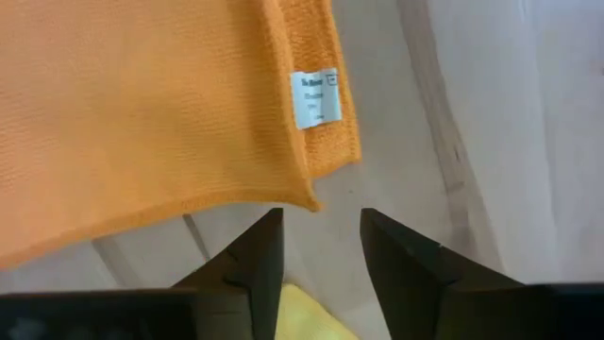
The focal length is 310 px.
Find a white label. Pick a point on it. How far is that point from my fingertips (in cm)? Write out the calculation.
Where the fingertips would meet: pixel (331, 222), depth ≈ 10.9 cm
White label: pixel (313, 97), depth ≈ 12.5 cm
Forward = object depth − fingertip depth = 12.5 − 10.9 = 1.6 cm
Right of the fingertips ≈ -0.6 cm
Down from the fingertips ≈ -4.8 cm
Total distance = √(forward² + right² + down²) = √(1.6² + (-0.6)² + (-4.8)²) = 5.1 cm
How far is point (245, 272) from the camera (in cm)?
6.2
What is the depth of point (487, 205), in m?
0.157
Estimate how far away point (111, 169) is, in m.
0.130
